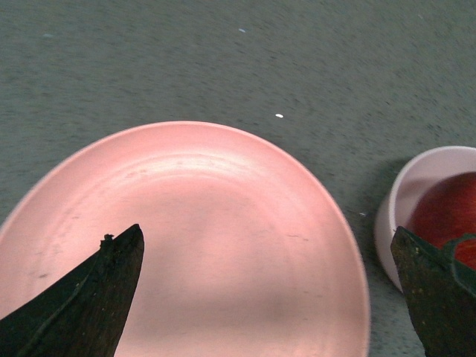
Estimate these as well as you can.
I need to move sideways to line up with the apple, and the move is 11.0 centimeters to the right.
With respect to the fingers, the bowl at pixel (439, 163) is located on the right.
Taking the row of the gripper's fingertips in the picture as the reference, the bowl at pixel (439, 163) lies above it.
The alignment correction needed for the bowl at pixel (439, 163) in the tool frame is 13.8 centimeters to the right and 2.9 centimeters down.
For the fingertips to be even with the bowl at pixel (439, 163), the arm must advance 11.5 centimeters.
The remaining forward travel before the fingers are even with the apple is 6.0 centimeters.
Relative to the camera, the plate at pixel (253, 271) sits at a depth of 19.9 centimeters.
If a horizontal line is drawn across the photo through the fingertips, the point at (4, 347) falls below it.
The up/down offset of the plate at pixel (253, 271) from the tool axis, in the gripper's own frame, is 8.4 centimeters down.
